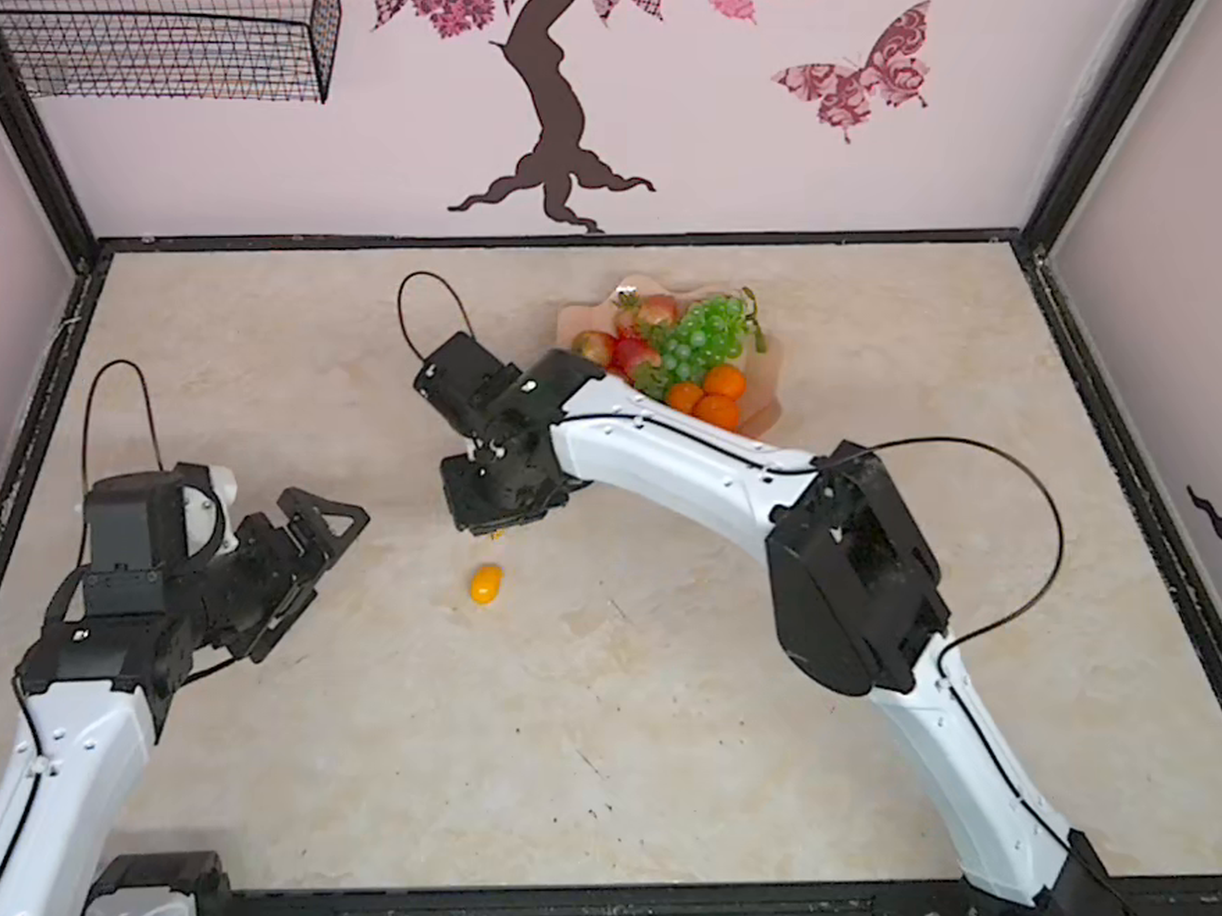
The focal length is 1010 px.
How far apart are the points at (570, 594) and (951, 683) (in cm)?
39.5
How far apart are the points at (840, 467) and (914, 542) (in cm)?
7.2
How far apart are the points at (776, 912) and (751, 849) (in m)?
0.046
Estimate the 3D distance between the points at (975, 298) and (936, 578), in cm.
65.3
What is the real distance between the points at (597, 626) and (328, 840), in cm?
28.8
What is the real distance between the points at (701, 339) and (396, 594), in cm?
39.6
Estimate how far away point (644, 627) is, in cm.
92.5
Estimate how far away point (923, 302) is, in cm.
117.4
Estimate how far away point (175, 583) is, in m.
0.682
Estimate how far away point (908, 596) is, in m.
0.604
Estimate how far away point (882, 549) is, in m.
0.615
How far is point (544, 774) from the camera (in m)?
0.849
